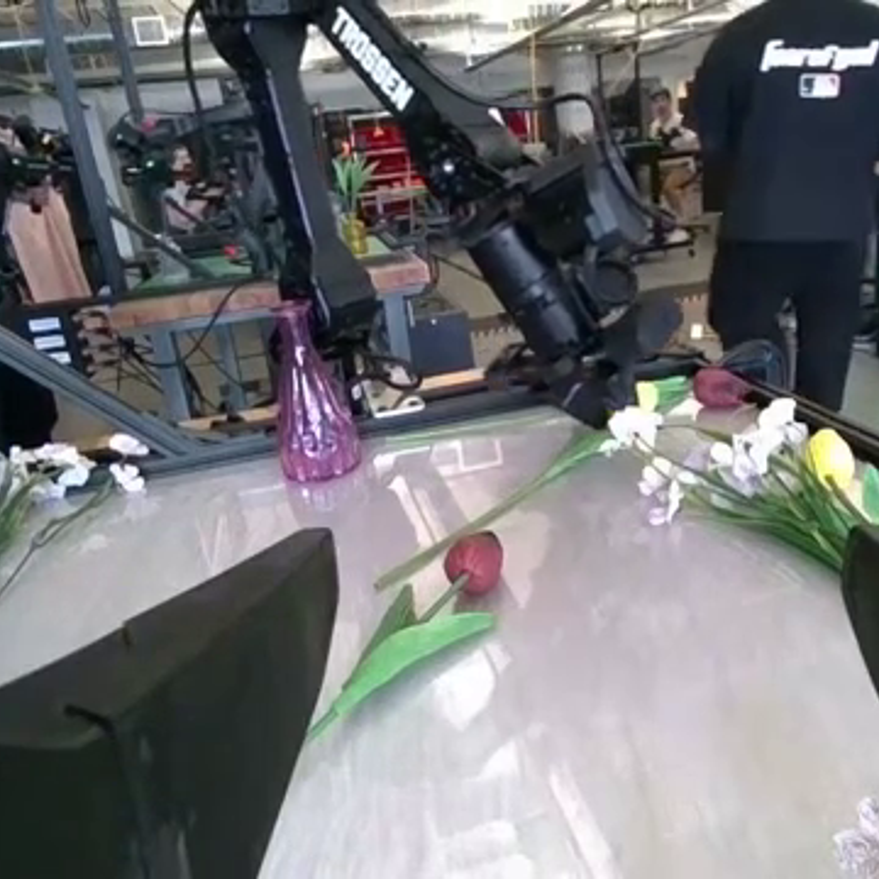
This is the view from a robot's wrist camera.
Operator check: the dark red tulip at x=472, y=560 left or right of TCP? left
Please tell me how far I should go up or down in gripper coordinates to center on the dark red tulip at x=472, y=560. 16.9 centimeters down
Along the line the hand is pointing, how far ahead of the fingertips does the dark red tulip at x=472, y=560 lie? about 30.3 centimeters
